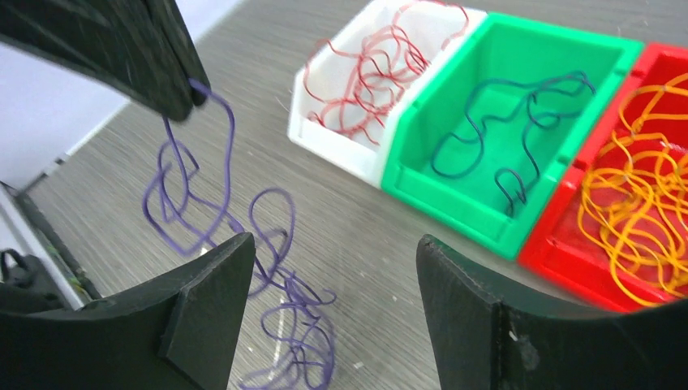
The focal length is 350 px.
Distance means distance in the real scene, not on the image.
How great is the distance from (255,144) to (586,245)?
13.43 inches

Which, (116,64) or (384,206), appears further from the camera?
(384,206)

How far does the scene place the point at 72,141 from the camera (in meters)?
0.579

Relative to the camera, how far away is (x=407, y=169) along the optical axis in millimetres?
289

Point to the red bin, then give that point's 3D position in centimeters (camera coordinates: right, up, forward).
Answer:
[561, 264], at (14.5, -4.3, 22.8)

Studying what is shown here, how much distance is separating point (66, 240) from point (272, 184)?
10.60 inches

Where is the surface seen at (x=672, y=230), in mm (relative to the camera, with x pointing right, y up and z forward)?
(240, -22, 250)

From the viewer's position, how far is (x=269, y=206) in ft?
1.203

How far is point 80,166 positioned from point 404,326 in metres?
0.493

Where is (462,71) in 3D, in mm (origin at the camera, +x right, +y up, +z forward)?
(106, 110, 302)

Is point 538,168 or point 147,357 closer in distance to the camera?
point 147,357

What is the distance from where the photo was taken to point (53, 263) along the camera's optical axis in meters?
0.405

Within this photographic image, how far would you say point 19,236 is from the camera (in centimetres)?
44.7

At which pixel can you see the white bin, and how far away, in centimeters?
(333, 141), 33.4 centimeters

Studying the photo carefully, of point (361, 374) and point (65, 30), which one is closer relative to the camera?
point (65, 30)

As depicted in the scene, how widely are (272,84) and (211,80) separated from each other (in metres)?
0.110

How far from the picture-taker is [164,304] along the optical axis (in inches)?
2.99

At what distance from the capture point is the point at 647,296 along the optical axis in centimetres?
20.1

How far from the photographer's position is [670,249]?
24.2 cm
